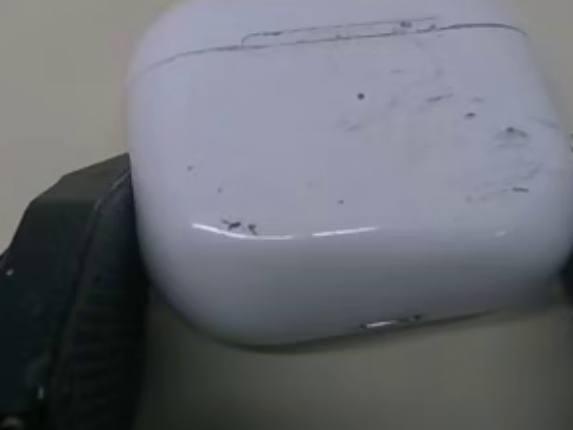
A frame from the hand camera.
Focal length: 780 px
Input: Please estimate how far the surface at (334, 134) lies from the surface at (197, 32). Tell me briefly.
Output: Around 0.022 m, point to point.
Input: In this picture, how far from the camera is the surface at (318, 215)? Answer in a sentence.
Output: I'd estimate 0.079 m.
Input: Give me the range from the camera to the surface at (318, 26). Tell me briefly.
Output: Close to 0.090 m.
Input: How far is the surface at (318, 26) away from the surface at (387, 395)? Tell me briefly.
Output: Somewhere around 0.045 m.
